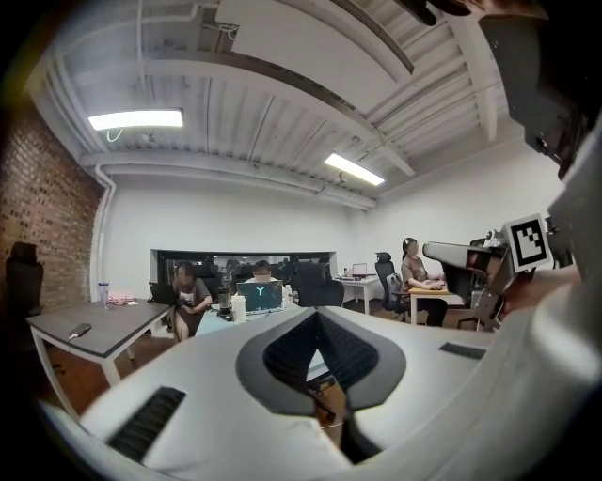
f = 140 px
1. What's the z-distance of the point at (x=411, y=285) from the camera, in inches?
I'd say 51.6 inches.
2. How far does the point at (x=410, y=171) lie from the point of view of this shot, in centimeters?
The camera is 209.0 centimeters from the point at (x=410, y=171).
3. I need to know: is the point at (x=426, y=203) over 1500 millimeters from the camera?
Yes
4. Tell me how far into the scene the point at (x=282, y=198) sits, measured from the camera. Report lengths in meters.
Its depth is about 2.625 meters.
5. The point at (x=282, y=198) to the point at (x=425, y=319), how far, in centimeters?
~307.6 centimeters
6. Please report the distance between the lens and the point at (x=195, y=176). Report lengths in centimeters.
Somewhere near 152.2 centimeters.
